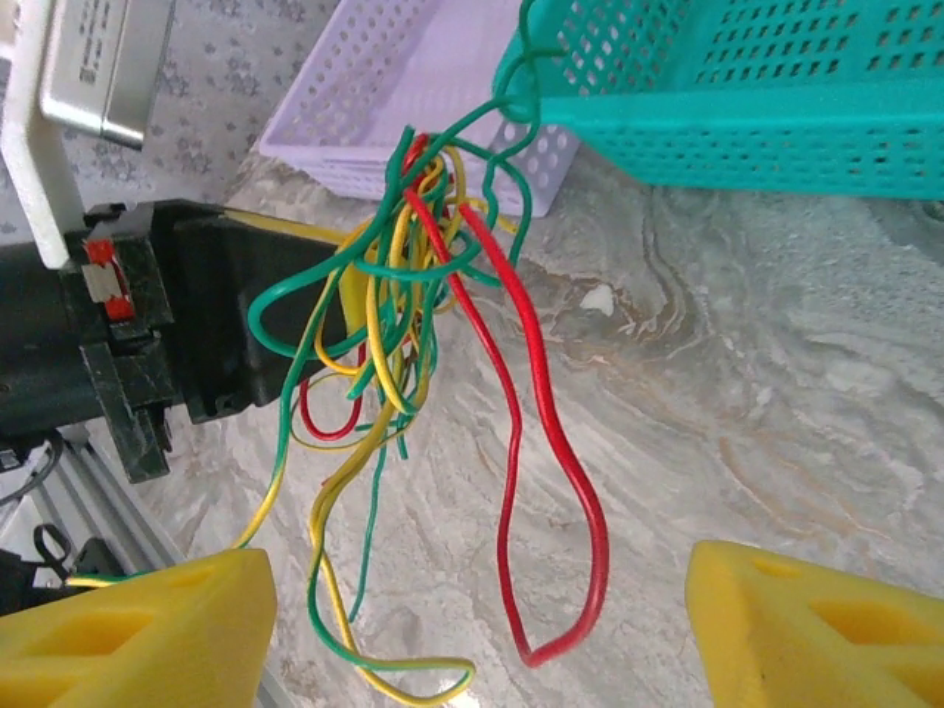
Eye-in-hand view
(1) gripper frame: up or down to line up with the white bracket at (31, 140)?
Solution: up
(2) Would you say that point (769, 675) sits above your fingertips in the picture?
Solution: no
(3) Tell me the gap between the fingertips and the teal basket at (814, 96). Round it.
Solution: roughly 0.19m
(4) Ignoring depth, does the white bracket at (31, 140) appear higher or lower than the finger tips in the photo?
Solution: higher
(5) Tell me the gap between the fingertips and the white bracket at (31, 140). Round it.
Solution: roughly 0.15m
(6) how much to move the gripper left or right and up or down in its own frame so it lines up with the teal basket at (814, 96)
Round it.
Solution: 0.11m to the right, then 0.07m up
